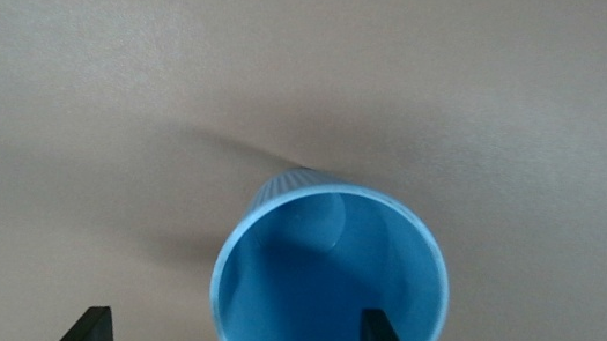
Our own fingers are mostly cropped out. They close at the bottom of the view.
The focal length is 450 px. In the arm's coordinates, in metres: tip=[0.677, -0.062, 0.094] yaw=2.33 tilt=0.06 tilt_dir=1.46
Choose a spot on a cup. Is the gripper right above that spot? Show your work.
Cup: pixel (331, 290)
Spot straight below the gripper: (235, 337)
Error right in the image: about 0.048 m
Error up in the image: about -0.011 m (measured in the arm's xy plane; from this camera angle, the point appears above the landing spot)
Image right, in the arm's axes = (cos(yaw), sin(yaw)) = (cos(2.33), sin(2.33)) = (-0.688, 0.725)
Image up, in the arm's axes = (-sin(yaw), cos(yaw)) = (-0.725, -0.688)
Move = error right * image right + error up * image up = 0.048 * (-0.688, 0.725) + (-0.011) * (-0.725, -0.688) = (-0.025, 0.042) m
Target = tip + move = (0.677, -0.062) + (-0.025, 0.042) = (0.652, -0.020) m
Length of the move = sqrt((-0.025)^2 + 0.042^2) = 0.049 m
Lined up (within 0.02 m)? 0.049 >= 0.02, so no
